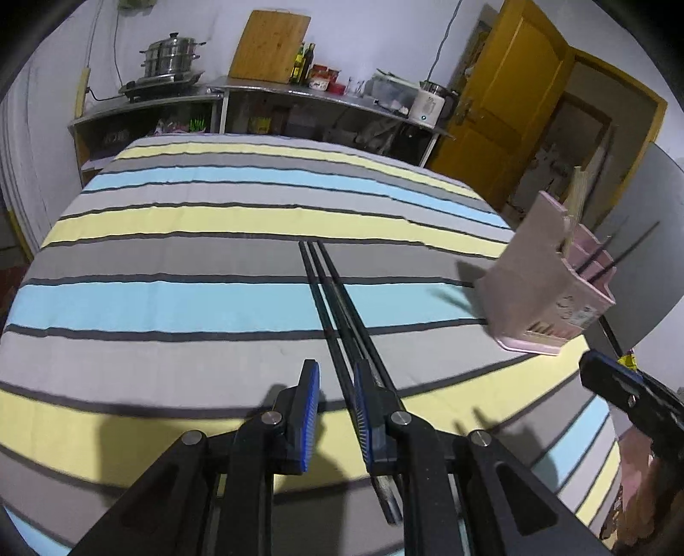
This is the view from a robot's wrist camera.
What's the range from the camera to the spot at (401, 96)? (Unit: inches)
42 inches.
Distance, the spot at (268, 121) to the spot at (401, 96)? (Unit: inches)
28 inches.
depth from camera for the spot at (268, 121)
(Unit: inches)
44 inches.
